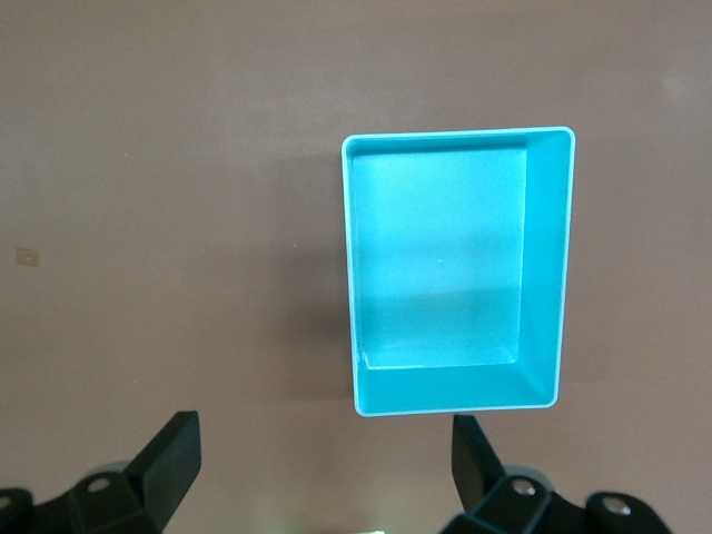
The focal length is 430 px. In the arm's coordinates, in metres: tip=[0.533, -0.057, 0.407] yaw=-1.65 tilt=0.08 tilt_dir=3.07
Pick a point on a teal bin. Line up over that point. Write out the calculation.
Teal bin: at (458, 216)
Going straight down, the gripper lands at: (346, 254)
Offset right in the picture ≈ 0.146 m
Offset up in the picture ≈ 0.048 m
Picture right, in the arm's axes = (cos(yaw), sin(yaw)) = (cos(-1.65), sin(-1.65)) = (-0.079, -0.997)
Picture up, in the arm's axes = (-sin(yaw), cos(yaw)) = (0.997, -0.079)
Move = offset right × picture right + offset up × picture up = 0.146 × (-0.079, -0.997) + 0.048 × (0.997, -0.079) = (0.036, -0.149) m
New position = tip + move = (0.533, -0.057) + (0.036, -0.149) = (0.569, -0.206) m
Length of the move = √(0.036² + (-0.149)²) = 0.153 m
Lined up to begin with (within 0.02 m)? 0.153 ≥ 0.02, so no
